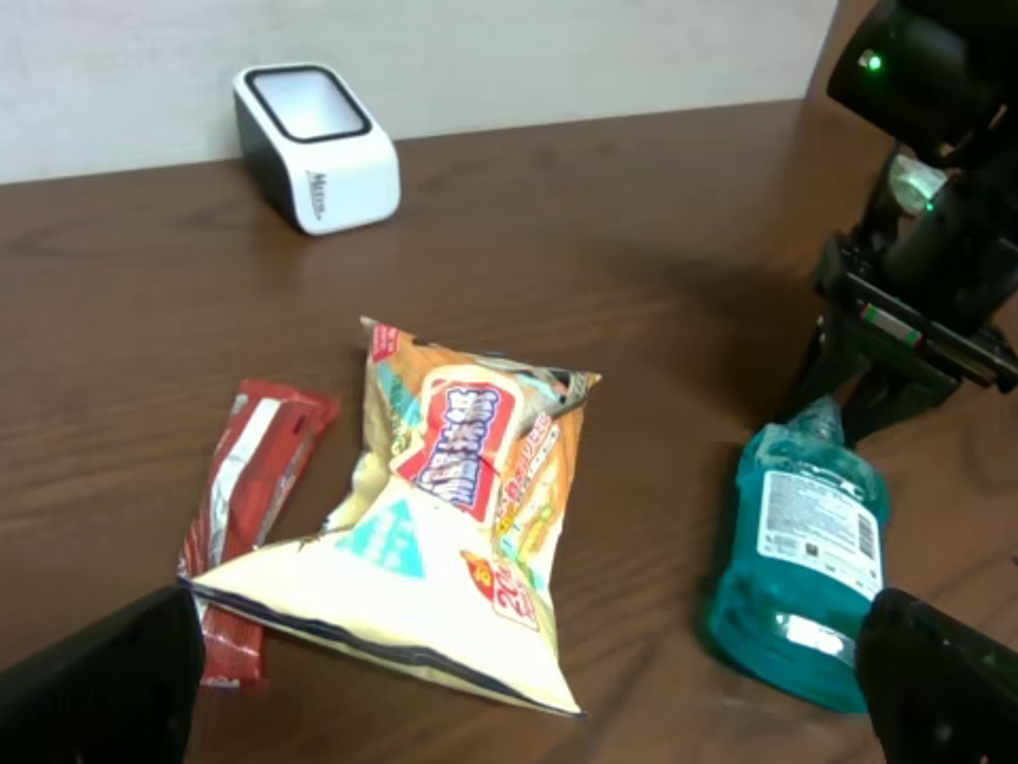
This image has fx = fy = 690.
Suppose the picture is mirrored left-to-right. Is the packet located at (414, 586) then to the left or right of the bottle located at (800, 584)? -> right
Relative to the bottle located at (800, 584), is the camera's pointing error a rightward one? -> no
